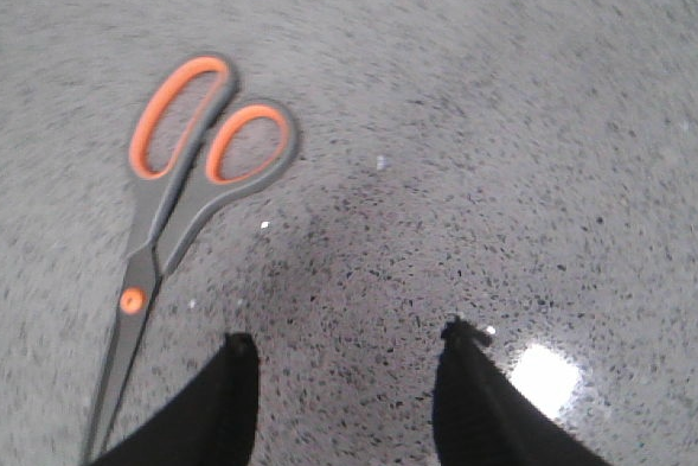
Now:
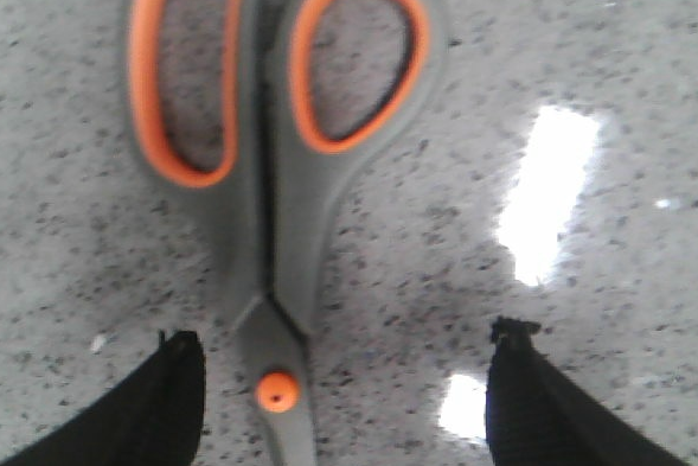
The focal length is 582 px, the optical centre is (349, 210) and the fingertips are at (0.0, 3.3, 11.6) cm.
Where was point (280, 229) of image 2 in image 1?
[175, 213]
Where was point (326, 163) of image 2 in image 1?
[212, 187]
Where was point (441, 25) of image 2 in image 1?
[292, 142]
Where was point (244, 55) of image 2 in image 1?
[198, 125]
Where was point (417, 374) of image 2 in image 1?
[212, 323]
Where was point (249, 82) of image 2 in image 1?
[194, 137]
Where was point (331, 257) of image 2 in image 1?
[195, 241]
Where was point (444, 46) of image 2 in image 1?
[292, 154]
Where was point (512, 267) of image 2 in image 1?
[285, 279]
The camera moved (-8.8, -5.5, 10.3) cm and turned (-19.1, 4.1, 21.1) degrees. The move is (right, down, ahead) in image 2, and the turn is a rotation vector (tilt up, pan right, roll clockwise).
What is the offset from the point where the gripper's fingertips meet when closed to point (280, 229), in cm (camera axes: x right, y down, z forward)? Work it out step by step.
Same point in image 1: (175, 213)
Lens distortion: small
With the camera's turn undone = (175, 213) rotated by (19.1, -4.1, -21.1) degrees = (99, 91)
Parallax in x = 99 - 280 = -181 px
Pixels from centre = 99 - 349 = -250 px
Depth = (focal length * move right - pixels from centre * move ahead) / parallax = (582 * (-8.8) - (-250) * 10.3) / (-181) = (-5121.6 - (-2575)) / (-181) = -2546.6 / (-181) = 14.1 cm
Right of the camera = (x - centre x) * depth / focal length = (280 - 349) * 14.1 / 582 = -1.7 cm
Down from the camera = (y - centre y) * depth / focal length = (229 - 210) * 14.1 / 582 = 0.5 cm
From the fingertips = (right, down, depth) - fingertips = (-1.7, 0.5, 14.1) - (0.0, 3.3, 11.6) = (-1.7, -2.8, 2.5) cm
Between the fingers? no
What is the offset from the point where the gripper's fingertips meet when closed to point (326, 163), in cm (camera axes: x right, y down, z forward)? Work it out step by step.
Same point in image 1: (212, 187)
Lens distortion: small
With the camera's turn undone = (212, 187) rotated by (19.1, -4.1, -21.1) degrees = (122, 50)
Parallax in x = 122 - 326 = -204 px
Pixels from centre = 122 - 349 = -227 px
Depth = (focal length * move right - pixels from centre * move ahead) / parallax = (582 * (-8.8) - (-227) * 10.3) / (-204) = (-5121.6 - (-2338.1)) / (-204) = -2783.5 / (-204) = 13.6 cm
Right of the camera = (x - centre x) * depth / focal length = (326 - 349) * 13.6 / 582 = -0.5 cm
Down from the camera = (y - centre y) * depth / focal length = (163 - 210) * 13.6 / 582 = -1.1 cm
From the fingertips = (right, down, depth) - fingertips = (-0.5, -1.1, 13.6) - (0.0, 3.3, 11.6) = (-0.5, -4.4, 2.0) cm
Between the fingers? no
